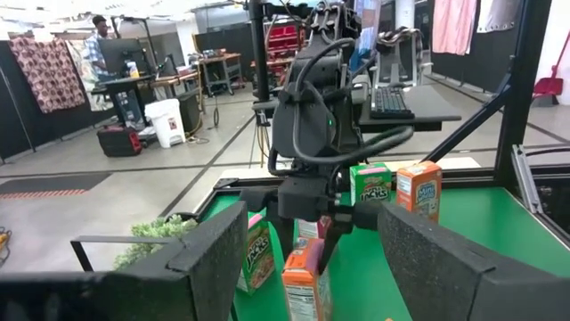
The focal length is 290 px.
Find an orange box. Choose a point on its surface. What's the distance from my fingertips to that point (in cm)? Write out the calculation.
Where the fingertips would meet: at (314, 213), depth ≈ 11.0 cm
Orange box: at (419, 191), depth ≈ 54.2 cm
Forward = object depth - fingertip depth = 54.2 - 11.0 = 43.2 cm
Right of the fingertips ≈ 23.8 cm
Down from the fingertips ≈ 3.4 cm
Total distance = √(forward² + right² + down²) = √(43.2² + 23.8² + 3.4²) = 49.4 cm
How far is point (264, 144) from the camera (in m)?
1.486
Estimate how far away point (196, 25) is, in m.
5.229
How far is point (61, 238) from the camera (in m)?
2.258
